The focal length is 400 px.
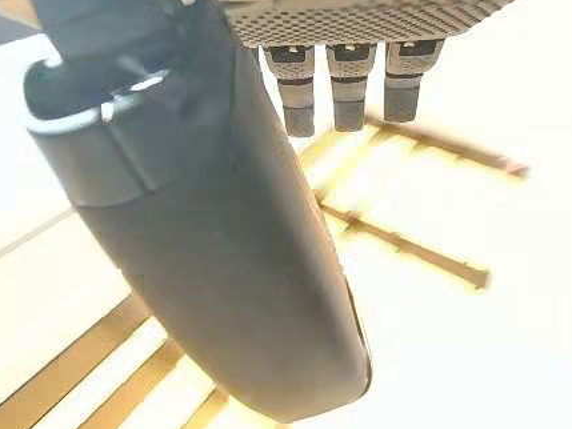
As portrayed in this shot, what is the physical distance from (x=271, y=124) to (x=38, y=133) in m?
0.028

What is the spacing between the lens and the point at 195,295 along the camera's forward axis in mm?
64

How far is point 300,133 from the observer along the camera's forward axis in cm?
15.2

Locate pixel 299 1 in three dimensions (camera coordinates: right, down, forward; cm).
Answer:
(0.2, -3.3, 6.1)

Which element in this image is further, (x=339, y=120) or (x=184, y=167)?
(x=339, y=120)

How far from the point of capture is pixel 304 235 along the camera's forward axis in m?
0.063

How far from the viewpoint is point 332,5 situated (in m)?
0.064

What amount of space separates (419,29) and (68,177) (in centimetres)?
6.5

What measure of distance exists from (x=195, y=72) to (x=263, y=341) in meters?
0.046

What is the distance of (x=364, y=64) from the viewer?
4.94 inches

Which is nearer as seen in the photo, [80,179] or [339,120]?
[80,179]

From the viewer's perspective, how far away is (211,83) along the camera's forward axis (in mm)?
49

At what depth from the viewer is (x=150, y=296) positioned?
0.066m

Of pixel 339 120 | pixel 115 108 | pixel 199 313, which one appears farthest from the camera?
pixel 339 120

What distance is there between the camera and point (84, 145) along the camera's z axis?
0.162 ft

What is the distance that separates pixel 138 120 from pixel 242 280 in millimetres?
28

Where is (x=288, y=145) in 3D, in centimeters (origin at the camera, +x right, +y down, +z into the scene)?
(0.0, -1.0, 6.0)

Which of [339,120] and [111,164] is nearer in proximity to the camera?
[111,164]

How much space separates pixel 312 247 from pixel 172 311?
25 millimetres

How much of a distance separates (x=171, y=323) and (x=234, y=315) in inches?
0.46

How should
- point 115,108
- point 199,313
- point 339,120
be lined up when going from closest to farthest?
point 115,108 → point 199,313 → point 339,120

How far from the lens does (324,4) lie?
0.208ft

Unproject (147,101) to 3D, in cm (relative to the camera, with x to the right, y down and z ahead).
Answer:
(-1.6, -1.3, 4.7)
